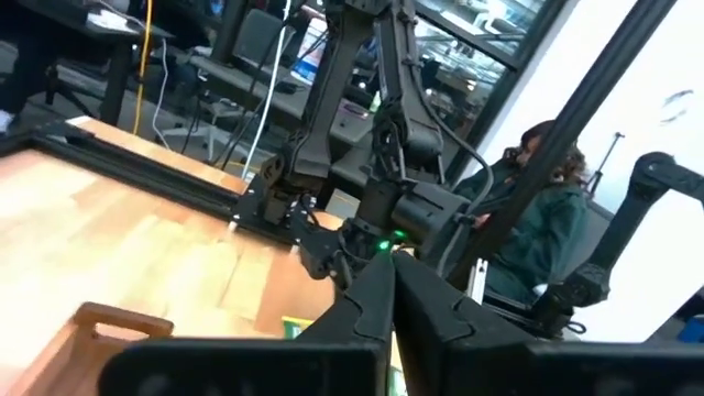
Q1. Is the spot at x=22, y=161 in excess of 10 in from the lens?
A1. yes

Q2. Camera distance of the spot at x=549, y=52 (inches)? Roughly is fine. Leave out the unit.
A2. 115

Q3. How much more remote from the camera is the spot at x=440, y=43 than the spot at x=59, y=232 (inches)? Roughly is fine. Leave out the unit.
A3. 112

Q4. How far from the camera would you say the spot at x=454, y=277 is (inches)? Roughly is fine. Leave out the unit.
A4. 27

